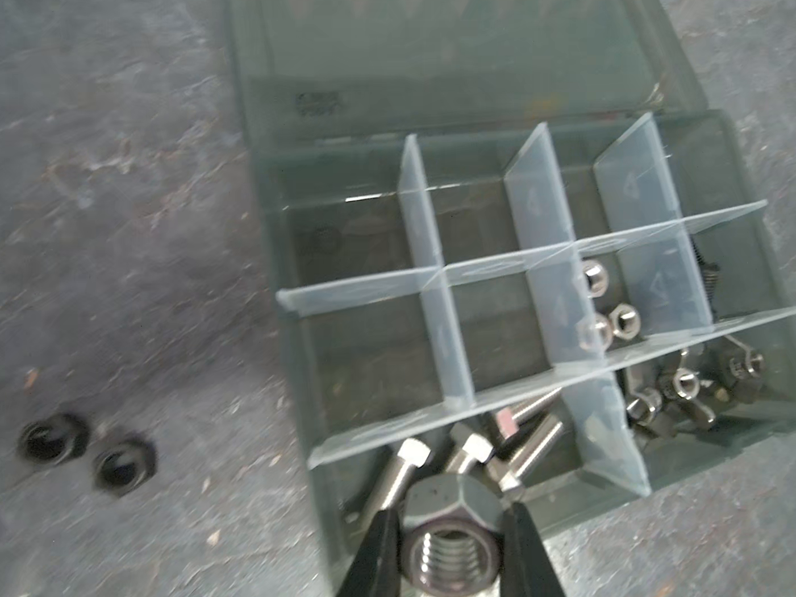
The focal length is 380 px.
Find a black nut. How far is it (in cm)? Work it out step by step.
Position in the image: (53, 441)
Edges: (45, 419), (61, 463)
Apparent span = √((61 - 45)² + (463 - 419)²) = 47 px
Actual span ≈ 2.0 cm
Depth = focal length × actual span / apparent span = 380 × 2.0 / 47 = 16.2 cm
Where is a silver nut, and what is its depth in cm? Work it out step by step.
Position in the image: (447, 496)
Edges: (404, 502), (502, 504)
Apparent span = √((502 - 404)² + (504 - 502)²) = 98 px
Actual span ≈ 2.4 cm
Depth = focal length × actual span / apparent span = 380 × 2.4 / 98 = 9.3 cm
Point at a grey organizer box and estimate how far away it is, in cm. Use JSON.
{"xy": [484, 240], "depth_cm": 24.7}
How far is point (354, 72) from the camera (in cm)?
24.3
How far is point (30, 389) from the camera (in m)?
0.180
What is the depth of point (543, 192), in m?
0.213
